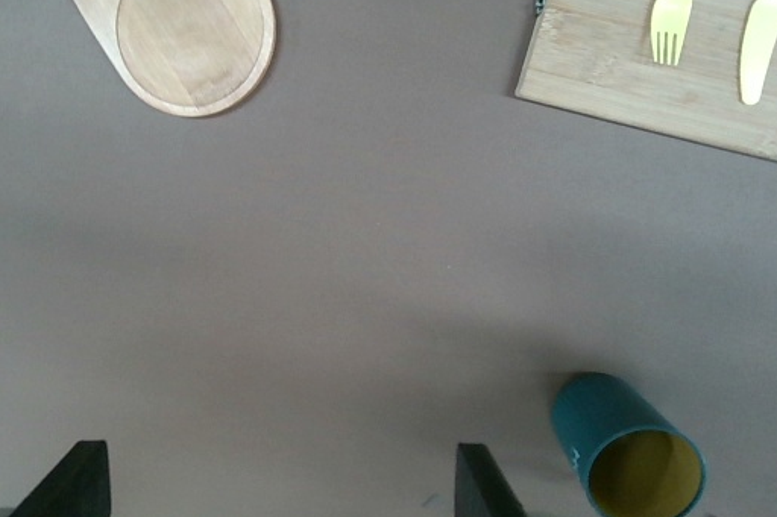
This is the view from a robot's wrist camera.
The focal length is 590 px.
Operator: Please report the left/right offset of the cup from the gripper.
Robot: The side-to-side move that centers the gripper on the cup is 27.4 centimetres to the right.
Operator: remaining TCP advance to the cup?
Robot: Looking down the gripper's axis, the fingertips are behind the cup by 28.7 centimetres.
